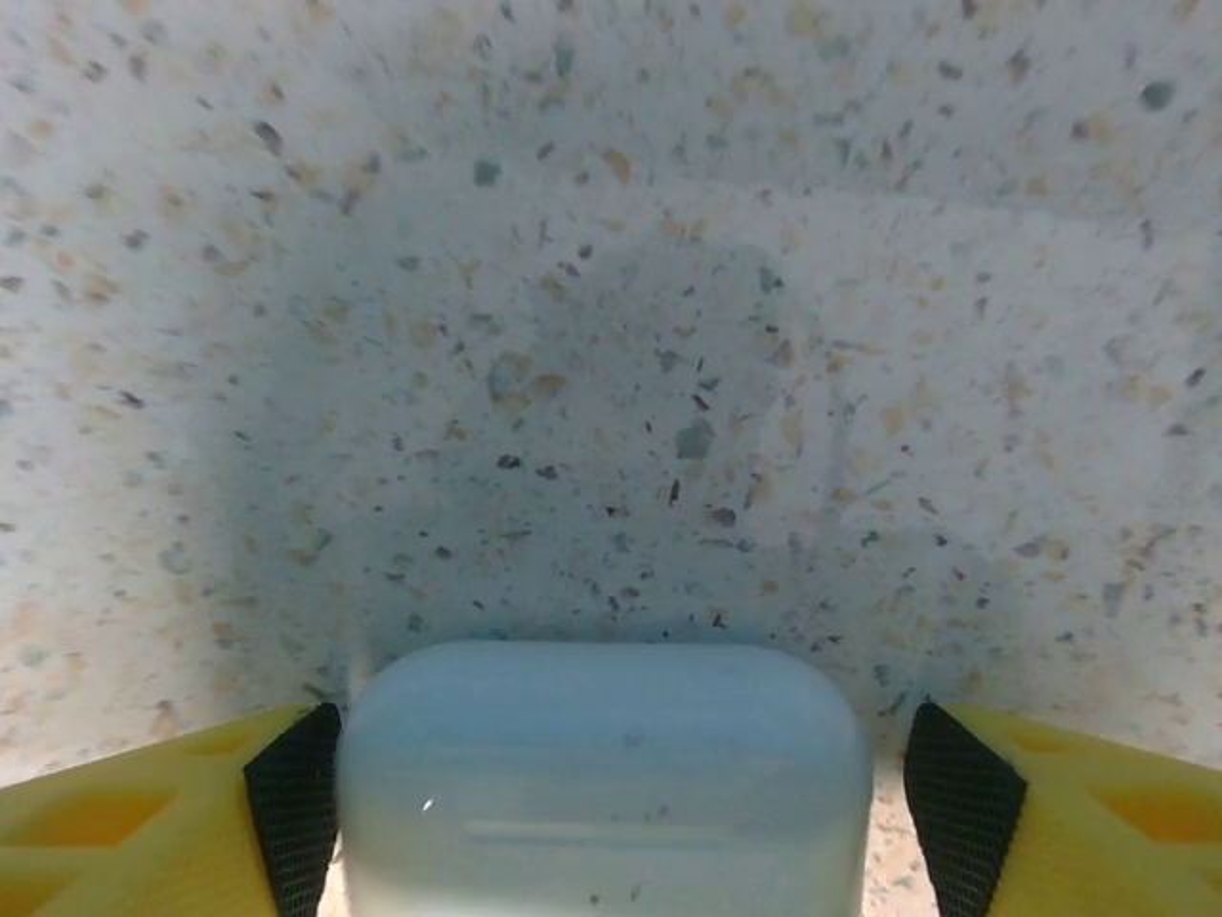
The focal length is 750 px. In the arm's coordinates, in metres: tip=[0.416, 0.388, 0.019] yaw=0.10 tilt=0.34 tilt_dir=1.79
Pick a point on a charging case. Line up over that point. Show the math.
Charging case: pixel (604, 763)
Going straight down, the gripper lands at: (624, 744)
Gap right in the image ~ -0.001 m
Gap up in the image ~ 0.008 m (as if seen from straight overhead; perspective puts the point's pixel below the landing spot)
Image right, in the arm's axes = (cos(yaw), sin(yaw)) = (cos(0.10), sin(0.10)) = (0.995, 0.100)
Image up, in the arm's axes = (-sin(yaw), cos(yaw)) = (-0.100, 0.995)
Move = gap right * image right + gap up * image up = -0.001 * (0.995, 0.100) + 0.008 * (-0.100, 0.995) = (-0.002, 0.008) m
Target = tip + move = (0.416, 0.388) + (-0.002, 0.008) = (0.414, 0.396) m
Distance to move = sqrt((-0.002)**2 + 0.008**2) = 0.008 m
Lined up before the move (within 0.02 m)? 0.008 < 0.02, so yes
